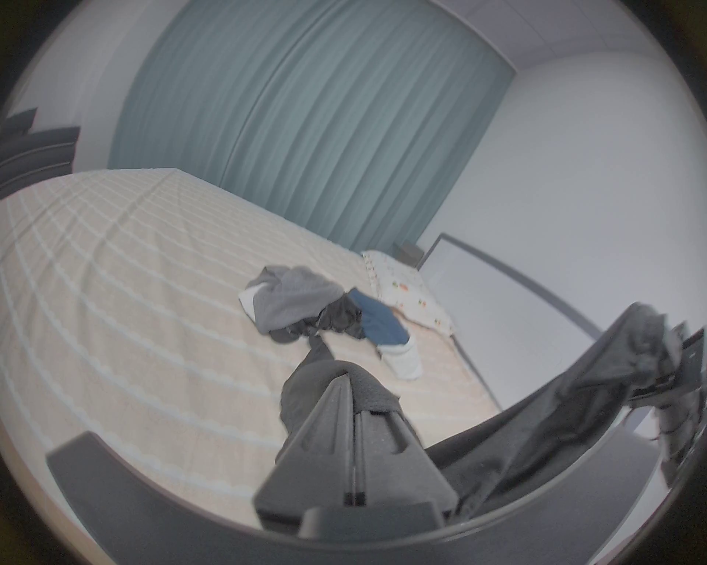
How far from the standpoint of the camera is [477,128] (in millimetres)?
1215

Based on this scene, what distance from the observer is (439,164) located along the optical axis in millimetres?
1379

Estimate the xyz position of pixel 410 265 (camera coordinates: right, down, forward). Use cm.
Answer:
(46.1, -13.5, 148.8)

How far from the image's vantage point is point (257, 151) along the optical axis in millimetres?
1173

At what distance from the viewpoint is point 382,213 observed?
5.102 feet

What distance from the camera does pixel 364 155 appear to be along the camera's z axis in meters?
1.29

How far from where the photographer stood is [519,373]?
0.50m

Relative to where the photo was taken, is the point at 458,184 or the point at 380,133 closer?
the point at 380,133

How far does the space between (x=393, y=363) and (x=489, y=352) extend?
507 millimetres

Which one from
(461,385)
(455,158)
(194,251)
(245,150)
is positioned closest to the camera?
(194,251)

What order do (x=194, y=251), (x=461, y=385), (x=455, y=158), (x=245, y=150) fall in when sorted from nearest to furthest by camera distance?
1. (x=194, y=251)
2. (x=461, y=385)
3. (x=245, y=150)
4. (x=455, y=158)

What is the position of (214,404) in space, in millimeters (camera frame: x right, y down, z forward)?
(-195, 173, 204)

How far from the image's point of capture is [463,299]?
0.91 metres

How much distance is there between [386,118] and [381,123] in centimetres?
5.8

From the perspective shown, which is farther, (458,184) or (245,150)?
(458,184)

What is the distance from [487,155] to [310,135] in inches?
54.04

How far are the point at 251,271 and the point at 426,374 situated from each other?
2.011 ft

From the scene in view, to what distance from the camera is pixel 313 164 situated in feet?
4.20

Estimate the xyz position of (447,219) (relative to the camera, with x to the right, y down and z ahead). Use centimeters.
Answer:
(74.9, -50.1, 137.9)

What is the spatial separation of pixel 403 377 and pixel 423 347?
0.853 feet

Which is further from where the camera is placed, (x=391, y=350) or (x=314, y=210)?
(x=314, y=210)

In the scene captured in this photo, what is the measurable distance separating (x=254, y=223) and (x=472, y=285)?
1.13 m

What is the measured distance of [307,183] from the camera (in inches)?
52.68
